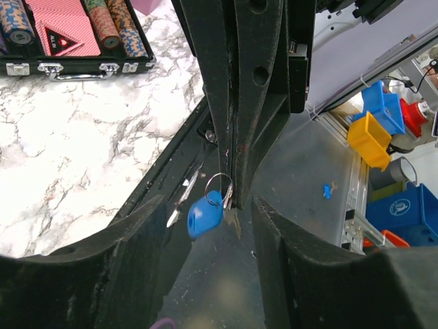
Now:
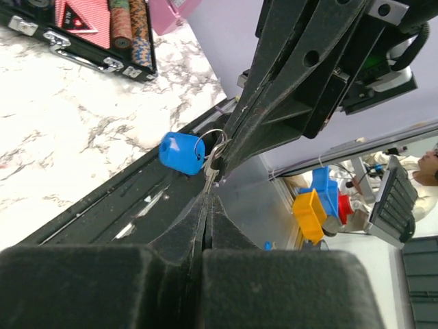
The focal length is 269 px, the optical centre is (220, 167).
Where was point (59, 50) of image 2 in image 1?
[58, 76]
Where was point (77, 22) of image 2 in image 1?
[63, 42]
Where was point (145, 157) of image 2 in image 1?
[171, 144]
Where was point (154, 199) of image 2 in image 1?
[191, 180]
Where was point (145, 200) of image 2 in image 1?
[183, 184]
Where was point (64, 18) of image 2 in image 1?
[50, 43]
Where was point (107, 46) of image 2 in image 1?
[98, 53]
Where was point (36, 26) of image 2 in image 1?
[27, 64]
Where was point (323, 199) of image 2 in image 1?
[381, 119]
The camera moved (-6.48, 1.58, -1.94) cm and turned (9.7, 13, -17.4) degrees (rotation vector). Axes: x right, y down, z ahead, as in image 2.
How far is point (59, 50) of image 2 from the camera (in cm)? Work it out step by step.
In image 1: (58, 76)
Lens distortion: small
Without the rotation = (58, 76) rotated by (-9.7, -13, 17.4) degrees = (10, 56)
Parallax in x = 10 - 59 = -49 px
Pixels from centre = 10 - 220 = -210 px
Depth = (focal length × move right - pixels from centre × move ahead) / parallax = (269 × (-6.48) - (-210) × (-1.94)) / (-49) = (-1743.12 - 407.4) / (-49) = -2150.52 / (-49) = 43.9 cm
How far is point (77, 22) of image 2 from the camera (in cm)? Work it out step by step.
In image 1: (63, 42)
Lens distortion: small
Without the rotation = (63, 42) rotated by (-9.7, -13, 17.4) degrees = (31, 27)
Parallax in x = 31 - 77 = -46 px
Pixels from centre = 31 - 220 = -189 px
Depth = (focal length × move right - pixels from centre × move ahead) / parallax = (269 × (-6.48) - (-189) × (-1.94)) / (-46) = (-1743.12 - 366.66) / (-46) = -2109.78 / (-46) = 45.9 cm
